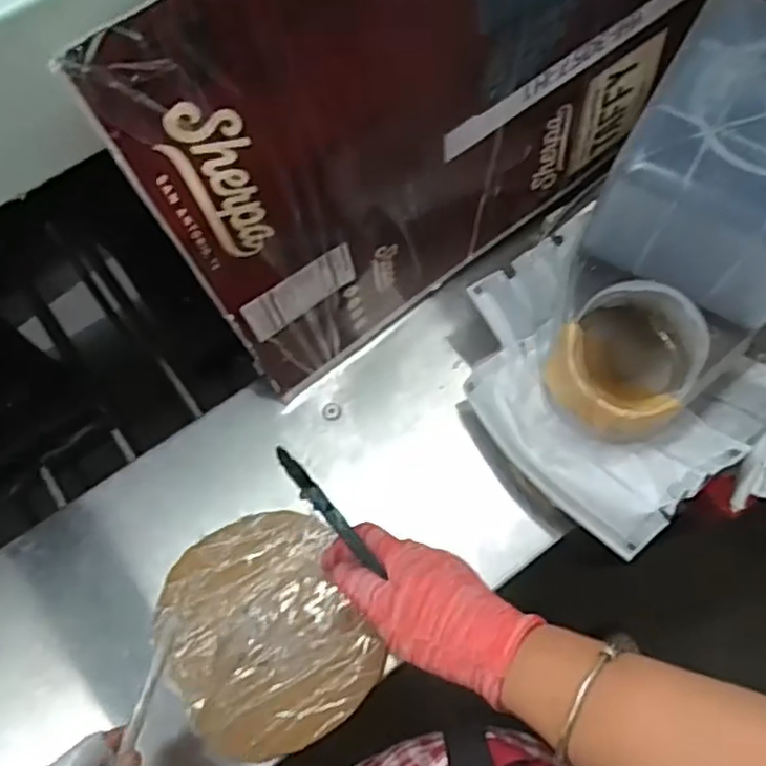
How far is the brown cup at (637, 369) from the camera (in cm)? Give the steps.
Endpoints: (680, 291), (580, 422)
Actual size ≈ 11.4 cm
Size in pixels = √((680 − 580)² + (422 − 291)²) = 165 px
Focal length ≈ 710 px
Distance = focal length × actual size / size in pixels = 710 × 11.4 / 165 = 49.1 cm
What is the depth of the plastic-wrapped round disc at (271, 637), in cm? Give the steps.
Endpoints: (217, 530), (311, 744)
Actual size ≈ 16.4 cm
Size in pixels = √((311 − 217)² + (744 − 530)²) = 234 px
Distance = focal length × actual size / size in pixels = 710 × 16.4 / 234 = 49.8 cm
